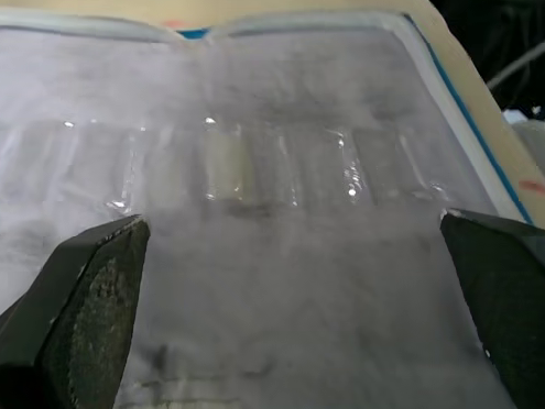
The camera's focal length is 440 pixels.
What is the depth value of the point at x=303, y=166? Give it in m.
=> 0.121 metres
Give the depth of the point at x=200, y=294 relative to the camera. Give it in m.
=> 0.098 metres
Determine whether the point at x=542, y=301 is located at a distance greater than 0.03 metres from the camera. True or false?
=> True
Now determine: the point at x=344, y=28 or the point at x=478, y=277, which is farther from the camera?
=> The point at x=344, y=28
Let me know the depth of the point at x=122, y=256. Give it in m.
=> 0.080 metres
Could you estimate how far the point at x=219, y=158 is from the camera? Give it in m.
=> 0.122 metres
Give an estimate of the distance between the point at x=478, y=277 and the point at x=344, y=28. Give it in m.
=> 0.113 metres
